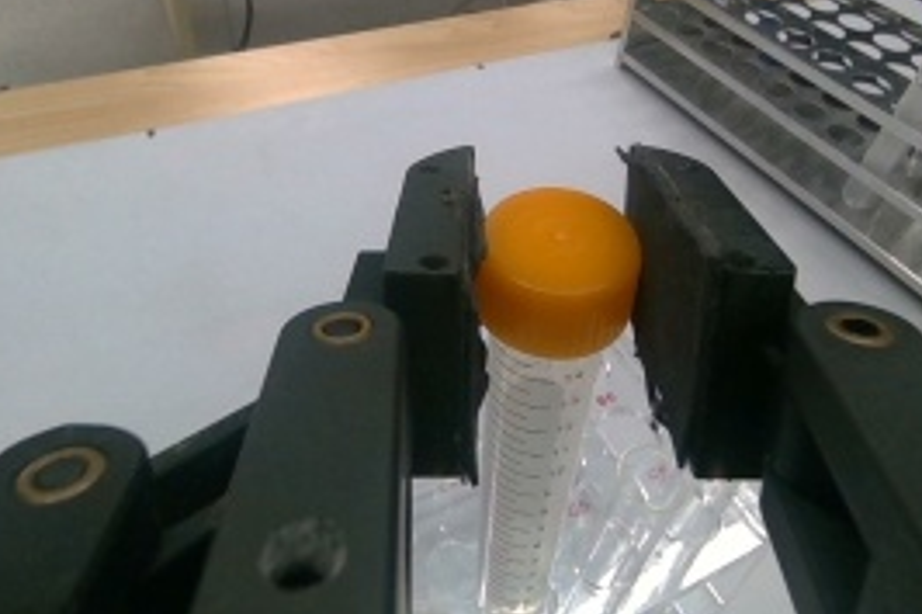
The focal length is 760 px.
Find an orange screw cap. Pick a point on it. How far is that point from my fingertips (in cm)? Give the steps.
Where the fingertips would meet: at (541, 214), depth: about 11.2 cm
Orange screw cap: at (559, 272), depth: about 9.2 cm
Ahead = object depth - fingertip depth = 9.2 - 11.2 = -2.0 cm
Right of the fingertips: about 0.1 cm
Down from the fingertips: about 0.7 cm
Straight-line distance = sqrt(ahead^2 + right^2 + down^2) = sqrt((-2.0)^2 + 0.1^2 + 0.7^2) = 2.1 cm
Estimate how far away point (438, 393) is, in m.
0.08
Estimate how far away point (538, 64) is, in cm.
48.6
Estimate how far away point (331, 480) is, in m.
0.05
